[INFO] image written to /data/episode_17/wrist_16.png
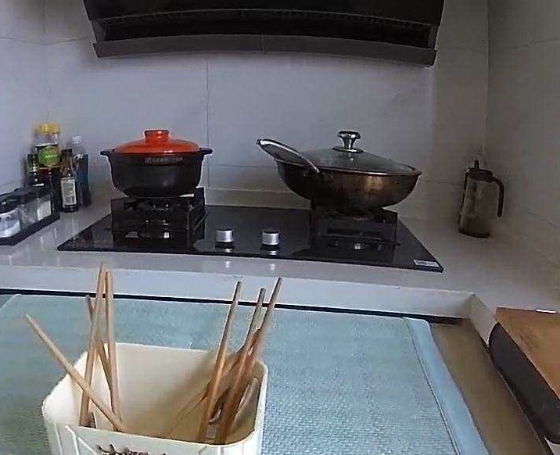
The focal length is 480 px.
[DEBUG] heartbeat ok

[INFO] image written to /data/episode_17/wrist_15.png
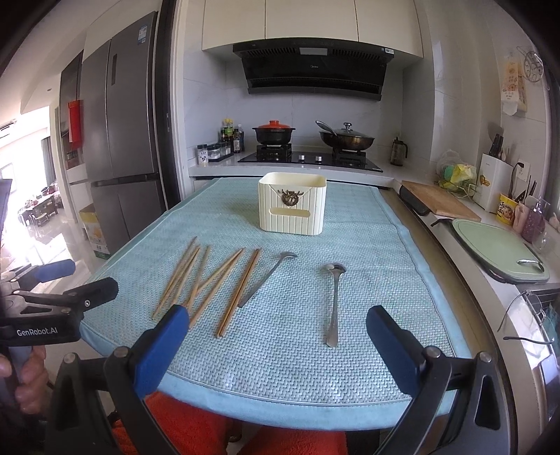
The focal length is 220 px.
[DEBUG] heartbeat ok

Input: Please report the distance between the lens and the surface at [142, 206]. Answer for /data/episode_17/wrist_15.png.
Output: 114.6 cm
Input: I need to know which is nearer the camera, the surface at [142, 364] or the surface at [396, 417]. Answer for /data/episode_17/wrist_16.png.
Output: the surface at [142, 364]
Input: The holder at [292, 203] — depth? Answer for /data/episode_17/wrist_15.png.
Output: 49.6 cm
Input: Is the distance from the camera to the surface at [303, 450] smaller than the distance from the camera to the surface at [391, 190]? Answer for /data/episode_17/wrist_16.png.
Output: yes
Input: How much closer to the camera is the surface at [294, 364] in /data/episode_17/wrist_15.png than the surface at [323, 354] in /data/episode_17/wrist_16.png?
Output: 42.4 cm
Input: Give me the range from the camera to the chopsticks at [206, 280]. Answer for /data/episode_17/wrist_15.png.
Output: 38.2 cm
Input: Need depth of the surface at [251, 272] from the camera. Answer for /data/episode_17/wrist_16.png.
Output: 81.0 cm
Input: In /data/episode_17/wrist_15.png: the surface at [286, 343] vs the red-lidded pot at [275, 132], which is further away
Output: the red-lidded pot at [275, 132]
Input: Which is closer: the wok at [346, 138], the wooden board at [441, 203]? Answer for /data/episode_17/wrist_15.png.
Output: the wooden board
